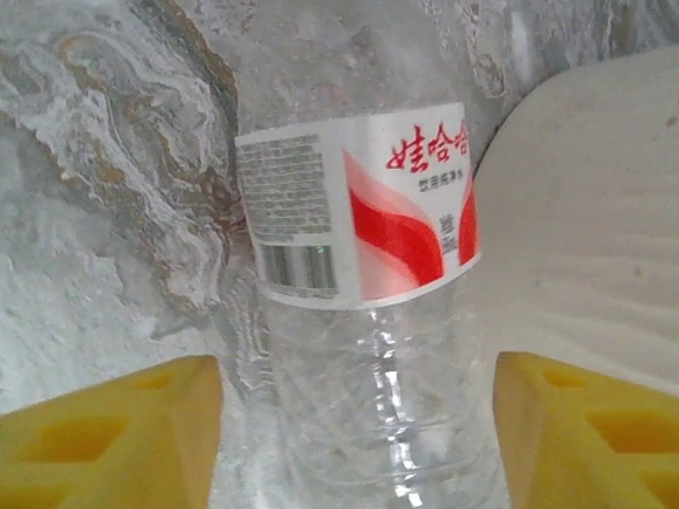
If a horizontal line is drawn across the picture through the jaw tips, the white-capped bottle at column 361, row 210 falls above it.
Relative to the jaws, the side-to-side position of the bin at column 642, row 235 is 8.8 cm to the right.
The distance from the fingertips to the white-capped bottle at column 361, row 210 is 4.6 cm.
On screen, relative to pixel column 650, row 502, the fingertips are higher.
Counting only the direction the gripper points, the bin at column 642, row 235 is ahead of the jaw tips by 7.2 cm.
